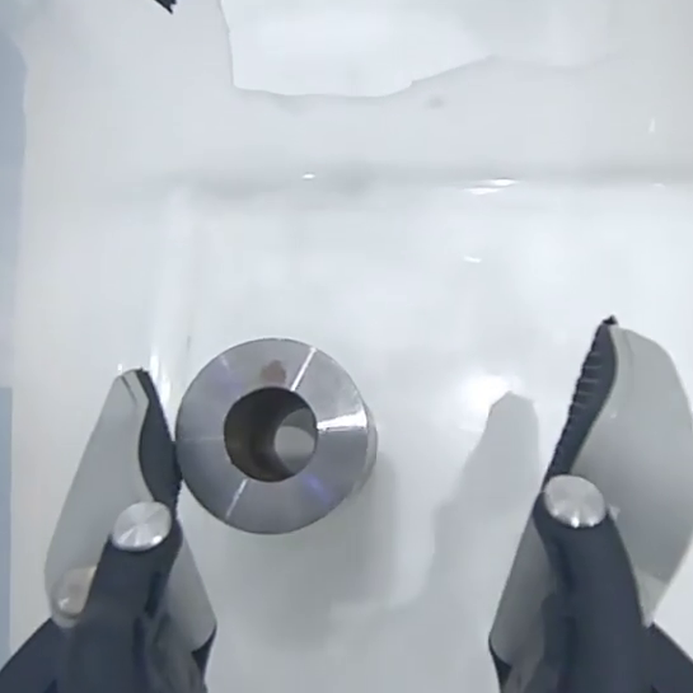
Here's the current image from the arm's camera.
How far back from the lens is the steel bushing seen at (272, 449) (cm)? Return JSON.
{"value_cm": 12.3}
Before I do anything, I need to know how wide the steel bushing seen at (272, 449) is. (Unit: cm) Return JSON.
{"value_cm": 3.6}
